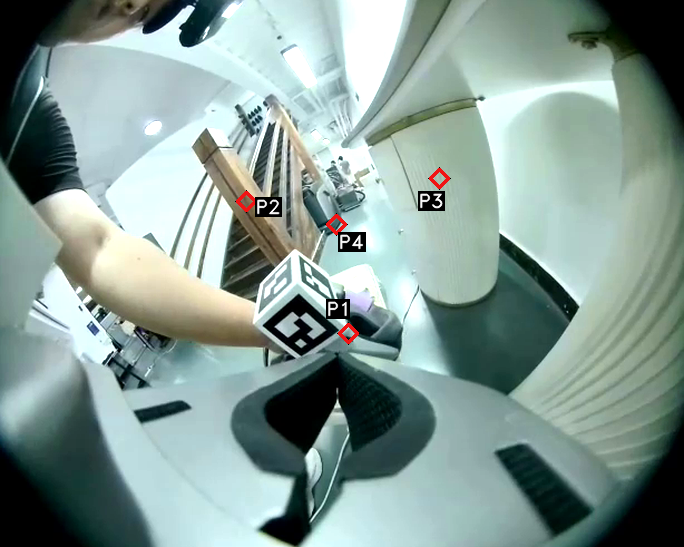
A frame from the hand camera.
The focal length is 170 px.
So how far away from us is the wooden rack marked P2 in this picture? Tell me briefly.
Somewhere near 83.3 cm.
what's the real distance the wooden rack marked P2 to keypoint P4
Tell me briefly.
Best guess: 160.6 cm.
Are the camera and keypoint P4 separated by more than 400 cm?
Nope.
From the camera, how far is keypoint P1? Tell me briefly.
Approximately 19.0 cm.
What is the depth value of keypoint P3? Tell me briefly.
About 38.2 cm.
